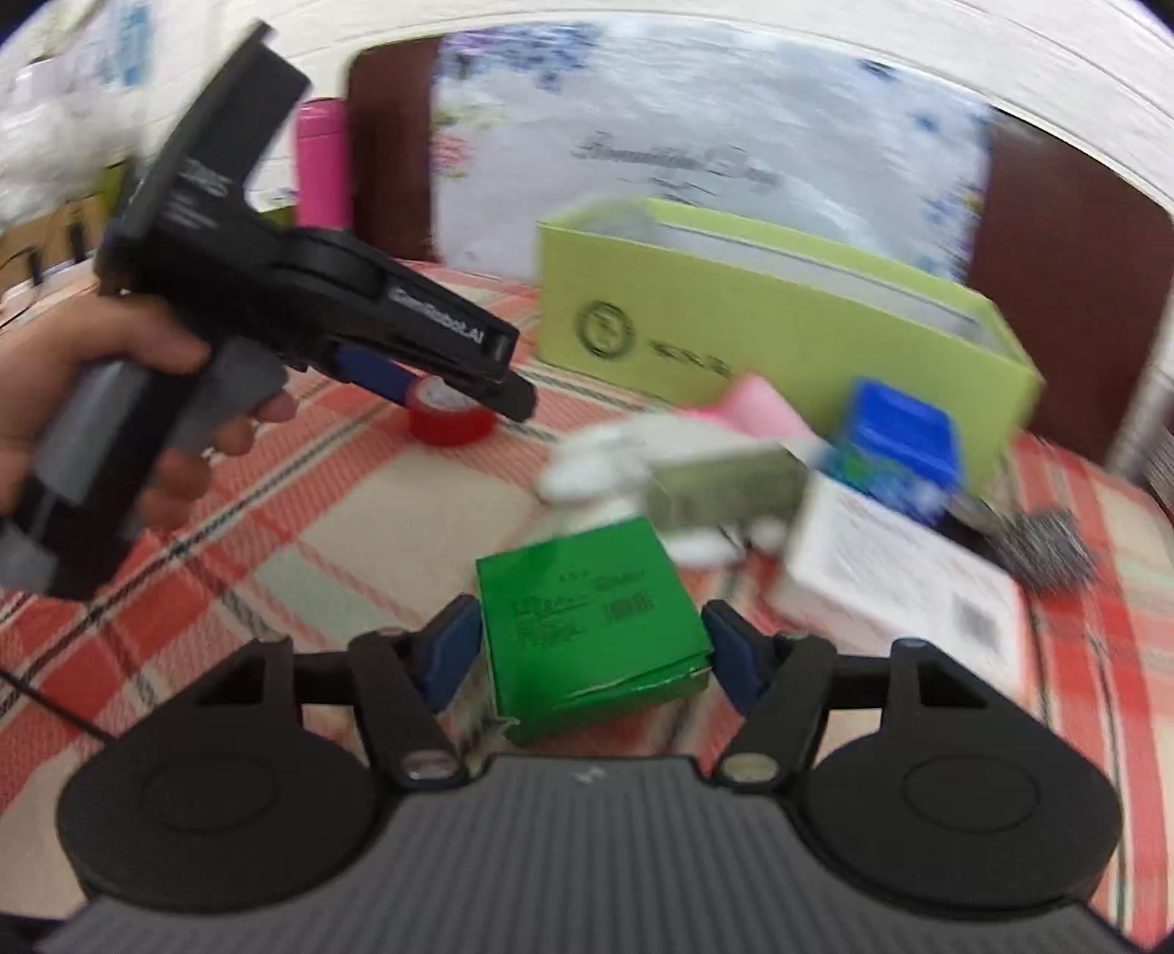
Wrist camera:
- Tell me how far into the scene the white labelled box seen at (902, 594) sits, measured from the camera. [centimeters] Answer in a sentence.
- Seen from the camera, the white labelled box seen at (902, 594) lies at a depth of 16.2 centimeters.
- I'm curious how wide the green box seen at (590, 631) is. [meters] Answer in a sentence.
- For the green box seen at (590, 631), the width is 0.050 meters.
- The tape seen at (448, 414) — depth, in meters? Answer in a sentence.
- The distance between the lens and the tape seen at (448, 414) is 0.237 meters.
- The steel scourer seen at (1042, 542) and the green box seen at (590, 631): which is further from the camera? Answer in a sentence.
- Checking the steel scourer seen at (1042, 542) against the green box seen at (590, 631), the farther from the camera turns out to be the steel scourer.
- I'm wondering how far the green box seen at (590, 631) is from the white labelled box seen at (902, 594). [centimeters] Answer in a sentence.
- As the crow flies, the white labelled box seen at (902, 594) to the green box seen at (590, 631) is 11.5 centimeters.
